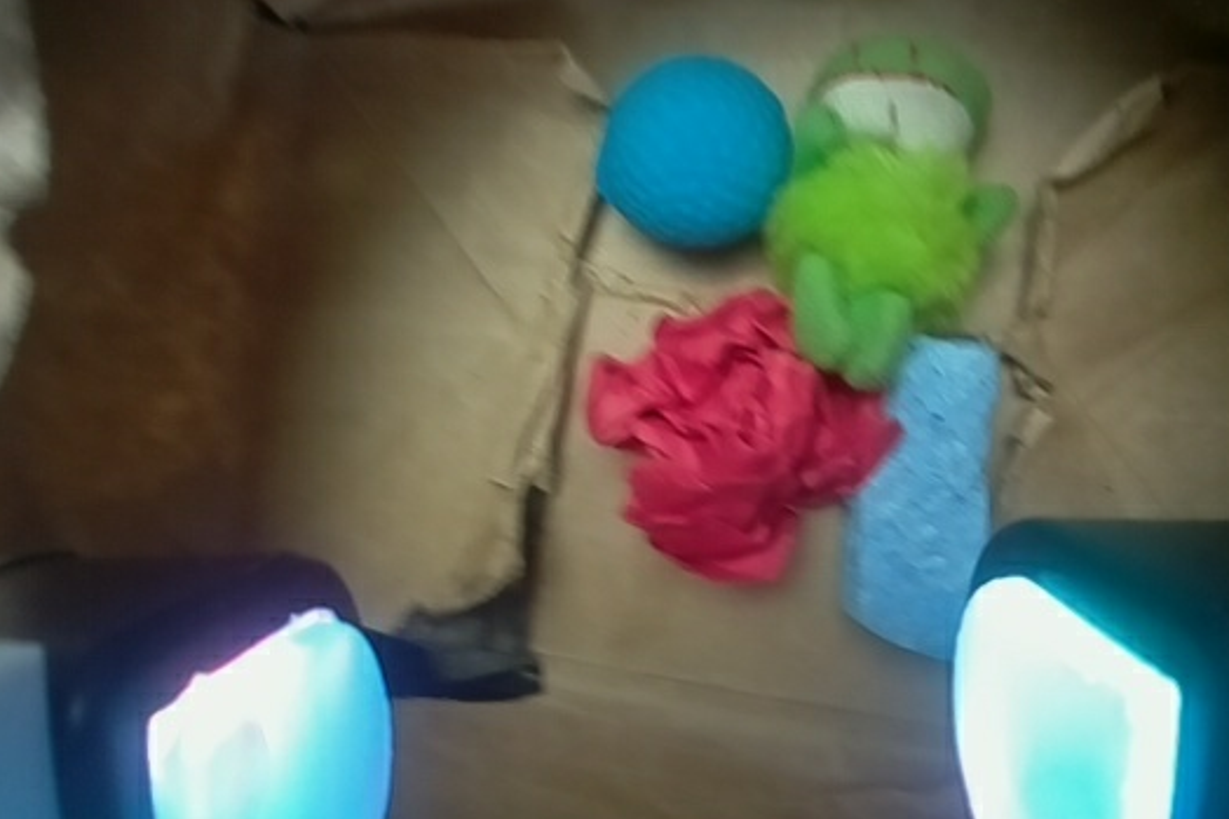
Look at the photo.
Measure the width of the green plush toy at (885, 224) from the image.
0.041 m.
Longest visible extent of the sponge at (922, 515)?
0.063 m.
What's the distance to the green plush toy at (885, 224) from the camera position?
0.143 m.
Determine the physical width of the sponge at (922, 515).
0.024 m.
